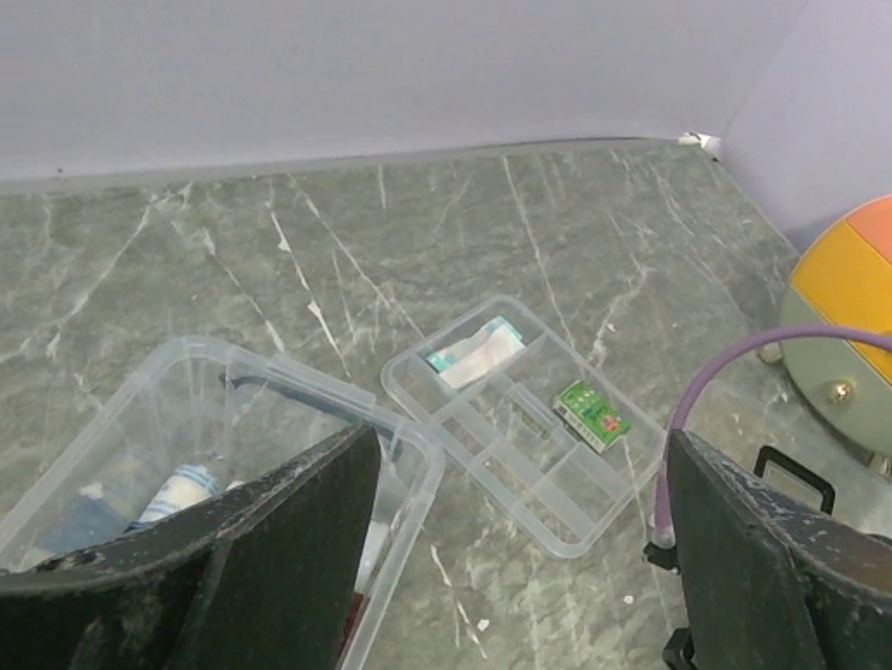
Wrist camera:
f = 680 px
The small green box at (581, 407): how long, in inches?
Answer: 2.4
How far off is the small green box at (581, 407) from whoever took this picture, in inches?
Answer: 23.0
